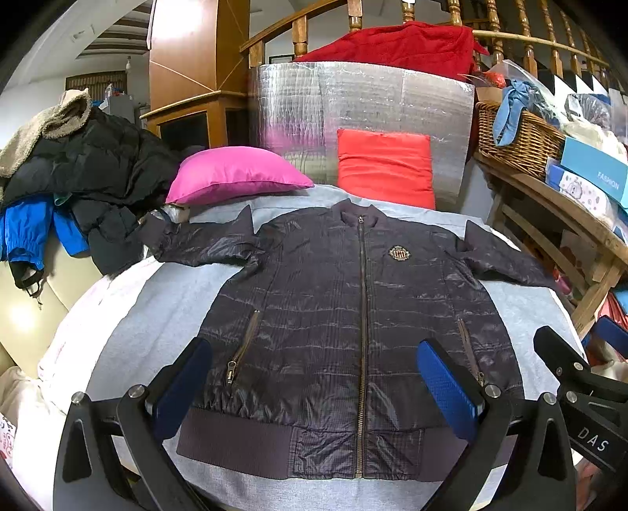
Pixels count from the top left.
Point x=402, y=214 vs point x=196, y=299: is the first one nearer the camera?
nope
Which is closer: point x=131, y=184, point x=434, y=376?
point x=434, y=376
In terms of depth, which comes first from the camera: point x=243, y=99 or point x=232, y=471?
point x=232, y=471
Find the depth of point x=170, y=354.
332 millimetres
